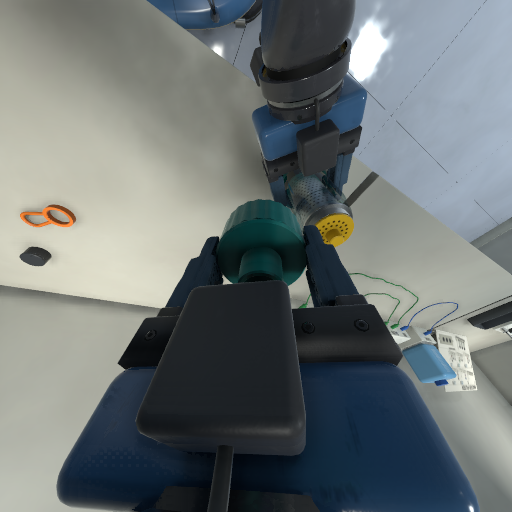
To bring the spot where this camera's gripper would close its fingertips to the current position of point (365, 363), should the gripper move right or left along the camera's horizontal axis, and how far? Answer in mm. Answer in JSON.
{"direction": "right", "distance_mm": 27}

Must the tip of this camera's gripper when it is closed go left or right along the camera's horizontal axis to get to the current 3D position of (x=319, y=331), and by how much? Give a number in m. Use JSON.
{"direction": "right", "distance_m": 0.017}

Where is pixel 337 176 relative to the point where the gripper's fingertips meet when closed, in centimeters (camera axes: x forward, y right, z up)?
(7.2, 9.7, 9.0)

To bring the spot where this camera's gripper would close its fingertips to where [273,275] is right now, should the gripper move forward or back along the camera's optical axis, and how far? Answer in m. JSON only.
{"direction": "back", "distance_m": 0.049}

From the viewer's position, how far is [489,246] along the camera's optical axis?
66.62 inches

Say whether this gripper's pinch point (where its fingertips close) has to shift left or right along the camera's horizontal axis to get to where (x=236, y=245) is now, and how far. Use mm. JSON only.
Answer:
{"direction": "left", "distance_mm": 19}

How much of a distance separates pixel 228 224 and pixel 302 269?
2.58 inches

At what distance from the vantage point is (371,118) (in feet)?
3.217

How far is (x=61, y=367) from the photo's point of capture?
1.394 feet

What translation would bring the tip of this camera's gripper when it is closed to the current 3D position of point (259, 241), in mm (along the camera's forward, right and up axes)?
(-31, -3, 1)

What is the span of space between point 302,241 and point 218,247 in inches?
2.33

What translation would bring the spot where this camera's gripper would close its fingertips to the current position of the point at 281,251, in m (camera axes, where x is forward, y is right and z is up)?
(-0.027, 0.013, -0.006)

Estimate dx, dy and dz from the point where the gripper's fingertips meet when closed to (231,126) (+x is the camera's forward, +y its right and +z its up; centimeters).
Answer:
(12.0, -4.2, 18.6)

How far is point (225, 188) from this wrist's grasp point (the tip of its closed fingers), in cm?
22.8

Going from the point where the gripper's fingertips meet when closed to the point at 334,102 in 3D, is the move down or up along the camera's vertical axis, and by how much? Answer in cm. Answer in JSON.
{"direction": "up", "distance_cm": 11.4}

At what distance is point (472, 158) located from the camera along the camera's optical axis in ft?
3.936

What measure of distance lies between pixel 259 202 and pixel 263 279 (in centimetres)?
5.9

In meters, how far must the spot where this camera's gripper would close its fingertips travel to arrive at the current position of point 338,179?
0.153

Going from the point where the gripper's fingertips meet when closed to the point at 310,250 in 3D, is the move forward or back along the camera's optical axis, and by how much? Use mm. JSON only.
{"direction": "back", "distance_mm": 39}

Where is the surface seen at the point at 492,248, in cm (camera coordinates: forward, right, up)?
(167.3, 214.7, 6.8)
